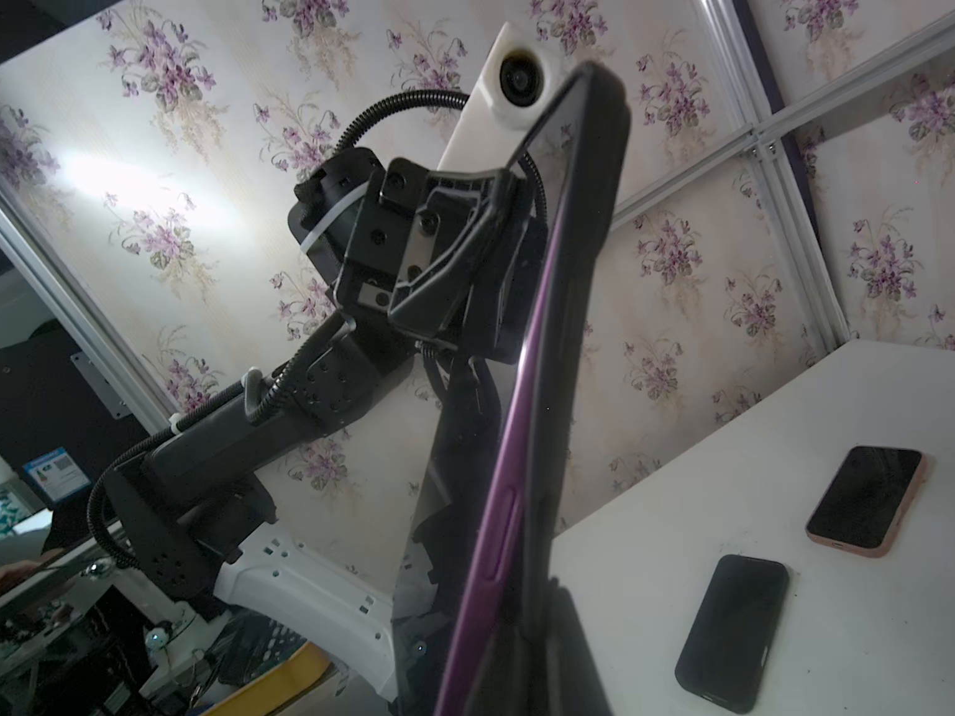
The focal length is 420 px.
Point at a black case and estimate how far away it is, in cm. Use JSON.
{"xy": [593, 258], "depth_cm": 8.6}
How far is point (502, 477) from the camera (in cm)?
8.2
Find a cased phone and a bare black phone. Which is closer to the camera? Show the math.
Cased phone: at (534, 387), depth ≈ 8.2 cm
Bare black phone: at (734, 633), depth ≈ 41.3 cm
Compare the depths: 8.2 < 41.3
Closer to the camera: cased phone
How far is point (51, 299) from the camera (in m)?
0.566
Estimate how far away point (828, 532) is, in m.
0.449
